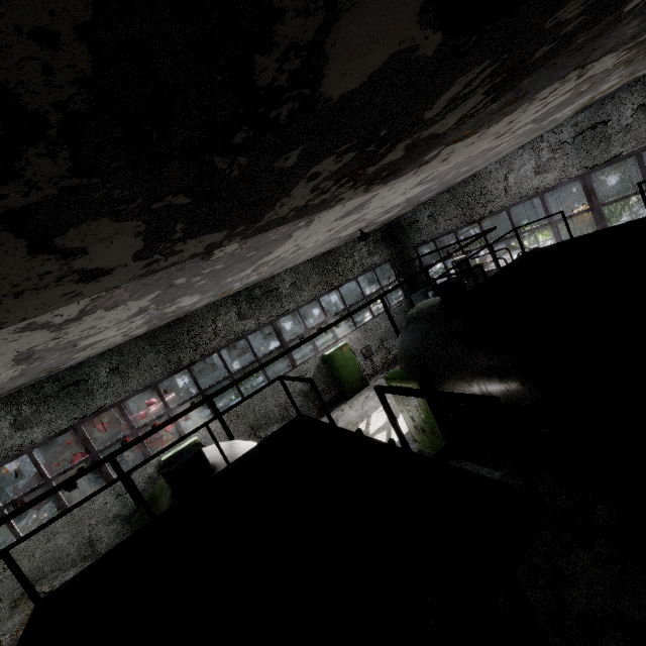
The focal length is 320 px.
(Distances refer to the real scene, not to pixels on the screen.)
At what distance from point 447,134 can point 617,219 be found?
2786cm

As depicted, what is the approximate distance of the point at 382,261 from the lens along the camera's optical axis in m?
18.1

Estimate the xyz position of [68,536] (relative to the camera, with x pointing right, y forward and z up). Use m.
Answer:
(-8.35, 10.58, -6.99)

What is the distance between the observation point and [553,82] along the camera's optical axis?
479cm

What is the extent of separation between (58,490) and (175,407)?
656cm

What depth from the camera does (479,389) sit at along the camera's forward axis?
746 centimetres

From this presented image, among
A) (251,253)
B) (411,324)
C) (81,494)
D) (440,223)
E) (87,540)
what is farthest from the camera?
(81,494)

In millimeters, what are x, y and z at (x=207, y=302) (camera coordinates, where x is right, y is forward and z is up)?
(-4428, 12375, 793)

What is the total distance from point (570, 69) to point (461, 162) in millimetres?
3895

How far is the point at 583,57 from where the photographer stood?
424 cm

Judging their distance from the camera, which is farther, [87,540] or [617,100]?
[87,540]

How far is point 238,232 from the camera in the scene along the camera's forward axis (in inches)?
178

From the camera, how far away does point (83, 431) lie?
36.4 ft

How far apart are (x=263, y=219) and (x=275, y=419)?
11.4 m

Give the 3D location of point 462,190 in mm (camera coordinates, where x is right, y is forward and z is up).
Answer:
(6235, 14406, 5920)

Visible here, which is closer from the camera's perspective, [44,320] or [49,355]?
[44,320]

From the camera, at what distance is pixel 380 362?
17281 mm

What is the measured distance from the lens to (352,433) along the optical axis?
12.8ft

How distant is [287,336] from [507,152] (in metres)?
31.6

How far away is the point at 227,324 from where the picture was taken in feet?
45.0

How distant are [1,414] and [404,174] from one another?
13.6 m

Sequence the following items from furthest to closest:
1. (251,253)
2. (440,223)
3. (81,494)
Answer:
1. (81,494)
2. (440,223)
3. (251,253)

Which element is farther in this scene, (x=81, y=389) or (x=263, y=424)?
(x=263, y=424)
